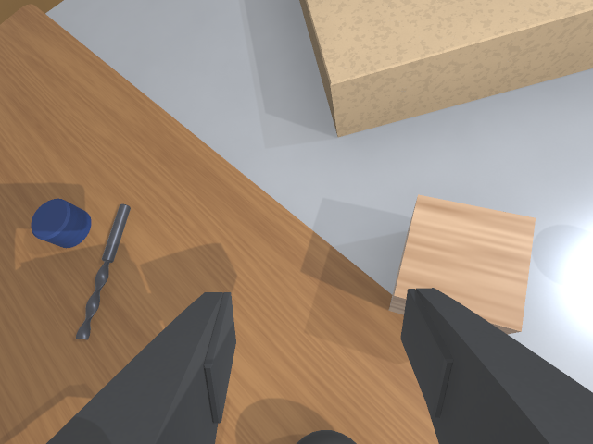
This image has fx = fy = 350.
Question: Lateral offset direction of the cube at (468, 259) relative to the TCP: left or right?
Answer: right

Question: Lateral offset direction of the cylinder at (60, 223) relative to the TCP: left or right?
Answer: left

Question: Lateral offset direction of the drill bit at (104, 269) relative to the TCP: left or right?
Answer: left

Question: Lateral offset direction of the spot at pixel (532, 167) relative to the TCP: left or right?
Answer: right

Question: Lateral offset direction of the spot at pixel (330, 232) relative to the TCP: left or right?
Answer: right

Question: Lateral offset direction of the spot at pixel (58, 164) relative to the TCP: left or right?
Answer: left

